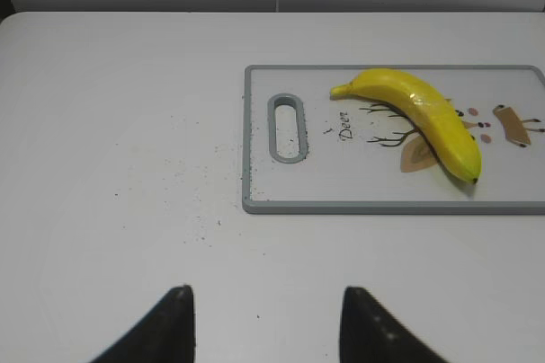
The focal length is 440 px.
Which way to the banana near (394, 87) from the tool tip, left or right? Answer: right
Point the gripper at the banana near (394, 87): going by the camera picture, up or down? Answer: up
what's the forward distance to the banana near (394, 87) from the fingertips along the gripper's pointing direction Answer: approx. 39 centimeters
